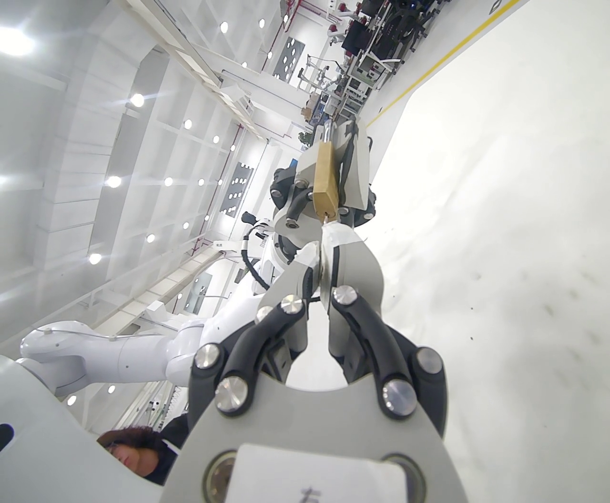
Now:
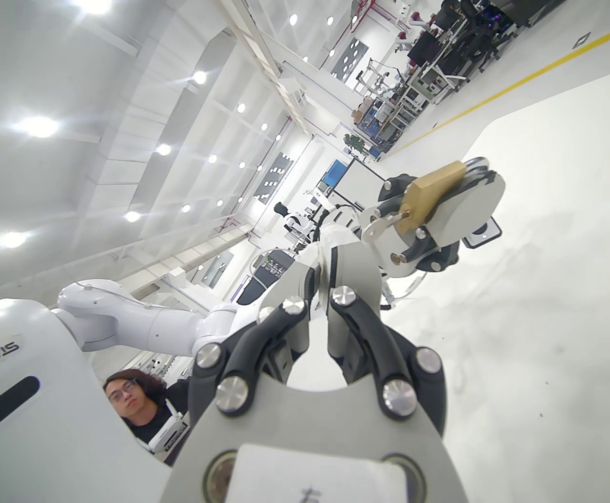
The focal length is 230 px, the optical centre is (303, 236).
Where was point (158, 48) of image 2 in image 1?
[87, 79]
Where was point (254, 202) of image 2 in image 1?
[222, 217]
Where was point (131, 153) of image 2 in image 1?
[79, 191]
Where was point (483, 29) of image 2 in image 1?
[407, 10]
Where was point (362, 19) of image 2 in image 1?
[293, 17]
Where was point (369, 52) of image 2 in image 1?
[306, 49]
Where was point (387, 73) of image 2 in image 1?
[327, 67]
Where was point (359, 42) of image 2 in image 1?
[295, 40]
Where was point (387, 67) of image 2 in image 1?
[326, 61]
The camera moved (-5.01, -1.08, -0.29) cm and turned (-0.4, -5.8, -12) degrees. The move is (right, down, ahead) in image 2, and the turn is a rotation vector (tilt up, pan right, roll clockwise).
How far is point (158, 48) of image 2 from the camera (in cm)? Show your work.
Match in image 1: (87, 79)
Lens distortion: too large to triangulate
Estimated depth ~ 300.5 cm
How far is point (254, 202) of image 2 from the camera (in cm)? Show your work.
Match in image 1: (222, 217)
Lens distortion: small
With the camera's turn undone = (222, 217) rotated by (0.4, 5.8, 12) degrees = (253, 202)
Disparity in x = 253 - 254 = -1 px, too small to triangulate
Estimated depth ~ 732.2 cm
